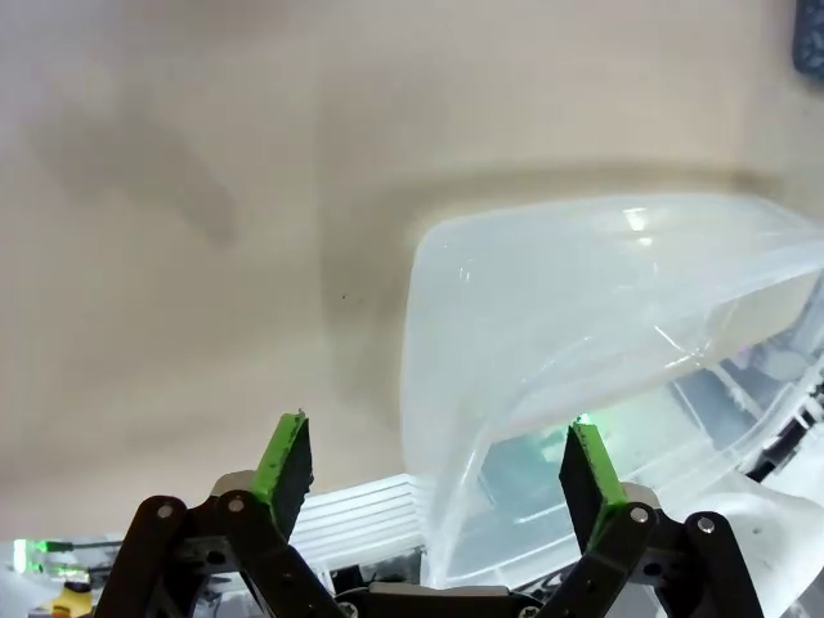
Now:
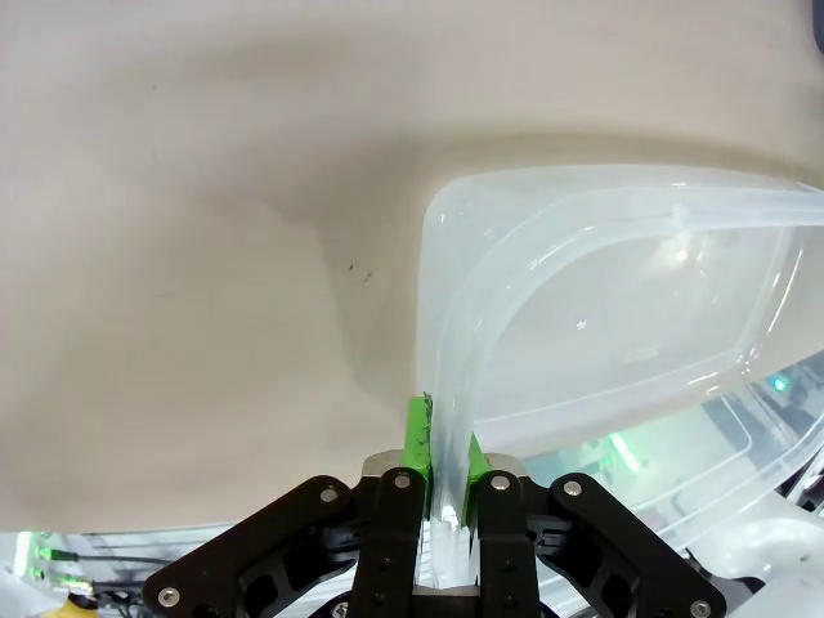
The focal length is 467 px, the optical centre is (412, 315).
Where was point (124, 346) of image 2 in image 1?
[131, 377]
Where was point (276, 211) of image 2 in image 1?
[275, 253]
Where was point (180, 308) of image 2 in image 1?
[185, 341]
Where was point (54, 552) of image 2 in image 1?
[50, 545]
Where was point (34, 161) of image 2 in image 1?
[29, 215]
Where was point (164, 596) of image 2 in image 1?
on the gripper
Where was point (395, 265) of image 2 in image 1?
[385, 292]
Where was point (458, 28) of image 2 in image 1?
[451, 75]
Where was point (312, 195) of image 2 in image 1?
[308, 236]
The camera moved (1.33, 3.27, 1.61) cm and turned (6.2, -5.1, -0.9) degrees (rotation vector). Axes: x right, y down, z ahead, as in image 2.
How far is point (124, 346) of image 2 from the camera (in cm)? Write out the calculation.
Match in image 1: (131, 377)
Lens distortion: too large to triangulate
Estimated depth ≈ 17.5 cm
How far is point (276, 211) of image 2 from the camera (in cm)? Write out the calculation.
Match in image 1: (275, 253)
Lens distortion: small
With the camera's turn undone = (275, 253) rotated by (-6.2, 5.1, 0.9) degrees = (321, 303)
Disparity in y = 303 - 211 = 92 px
Pixels from centre = 303 - 315 = -12 px
Depth = (focal length × move down - pixels from centre × move ahead) / disparity = (467 × 3.27 - (-12) × 1.61) / 92 = (1527.09 - (-19.32)) / 92 = 1546.41 / 92 = 16.8 cm
